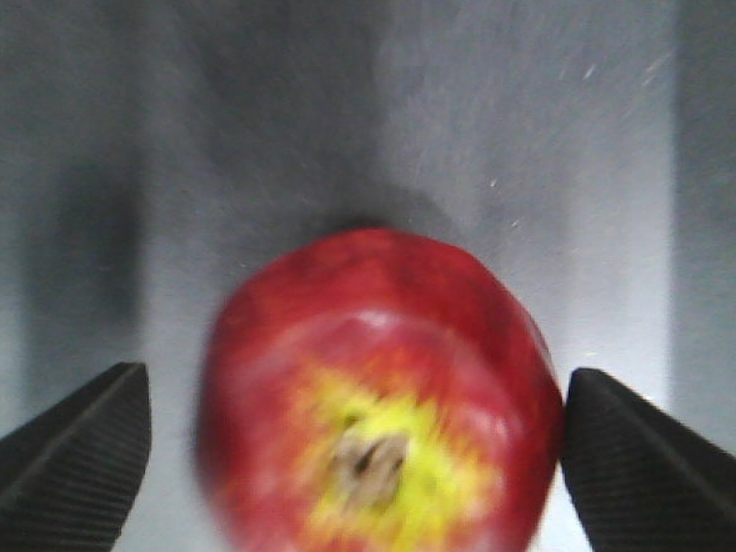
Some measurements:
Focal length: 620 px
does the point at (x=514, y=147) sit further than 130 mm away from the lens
Yes.
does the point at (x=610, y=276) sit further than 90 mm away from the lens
Yes.
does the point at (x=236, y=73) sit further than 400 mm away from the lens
No.
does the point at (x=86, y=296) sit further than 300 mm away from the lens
No.
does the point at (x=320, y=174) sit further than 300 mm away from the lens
No.
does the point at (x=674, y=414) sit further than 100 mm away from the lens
Yes.
